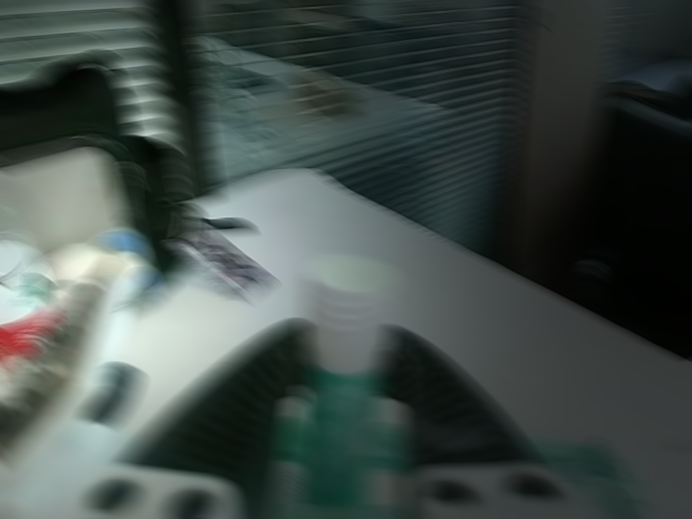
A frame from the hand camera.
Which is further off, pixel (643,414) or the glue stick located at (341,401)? Pixel (643,414)
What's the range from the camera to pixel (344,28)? 840 mm
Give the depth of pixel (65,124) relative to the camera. 412 mm
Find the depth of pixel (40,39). 554 mm
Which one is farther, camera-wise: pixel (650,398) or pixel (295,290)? Pixel (295,290)
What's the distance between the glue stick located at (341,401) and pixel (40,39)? 626 mm
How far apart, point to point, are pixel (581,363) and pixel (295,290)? 285 mm
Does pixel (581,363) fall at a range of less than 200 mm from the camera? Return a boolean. False
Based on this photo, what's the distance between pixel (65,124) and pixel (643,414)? 537 mm
